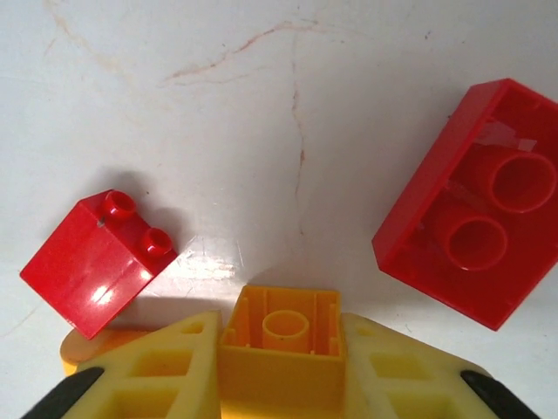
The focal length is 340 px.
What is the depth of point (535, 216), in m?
0.073
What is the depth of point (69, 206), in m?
0.117
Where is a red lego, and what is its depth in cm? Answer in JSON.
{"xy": [103, 253], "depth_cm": 10.1}
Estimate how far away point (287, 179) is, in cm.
10.2
